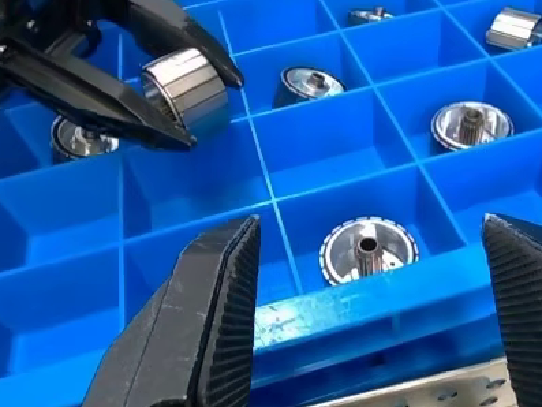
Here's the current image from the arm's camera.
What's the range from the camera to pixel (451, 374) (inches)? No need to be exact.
I'd say 6 inches.

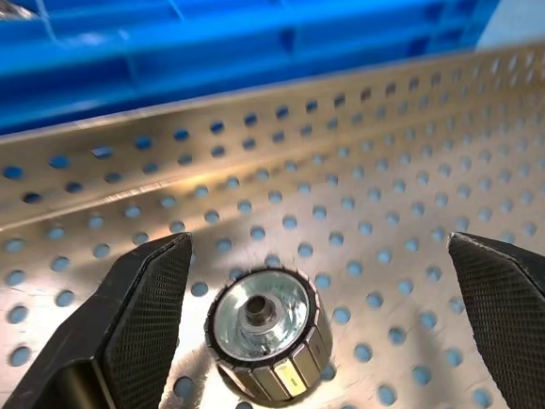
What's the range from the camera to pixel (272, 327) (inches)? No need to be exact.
I'd say 4 inches.

